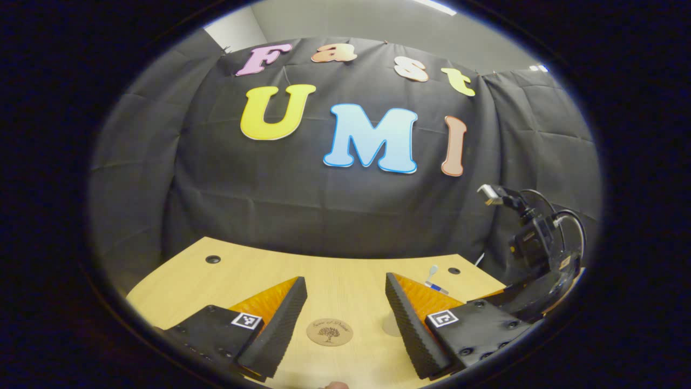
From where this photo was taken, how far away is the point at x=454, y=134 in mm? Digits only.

769

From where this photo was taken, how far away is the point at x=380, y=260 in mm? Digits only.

742

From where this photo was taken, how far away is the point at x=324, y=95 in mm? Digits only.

722

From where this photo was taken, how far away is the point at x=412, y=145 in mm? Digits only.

771

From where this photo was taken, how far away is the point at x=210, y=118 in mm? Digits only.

660

